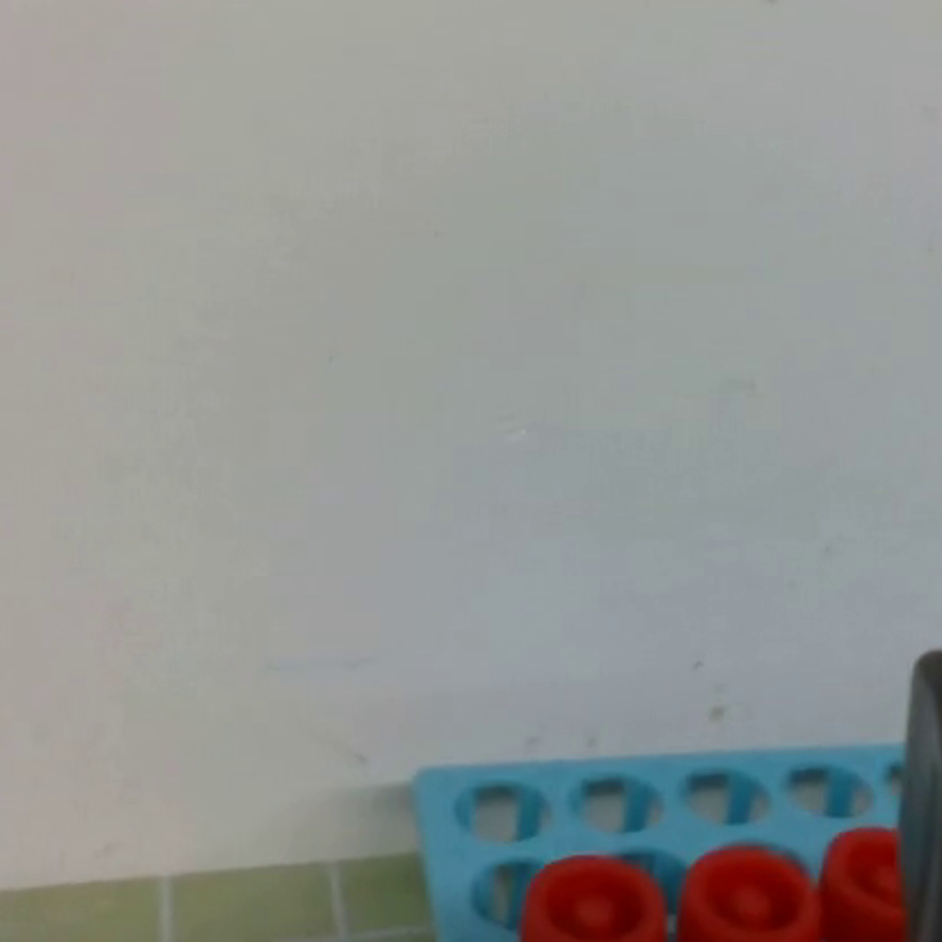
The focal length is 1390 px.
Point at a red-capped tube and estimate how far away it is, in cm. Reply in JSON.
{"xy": [744, 895], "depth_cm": 28.7}
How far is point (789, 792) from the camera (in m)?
0.423
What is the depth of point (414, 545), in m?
0.399
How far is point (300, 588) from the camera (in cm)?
39.5
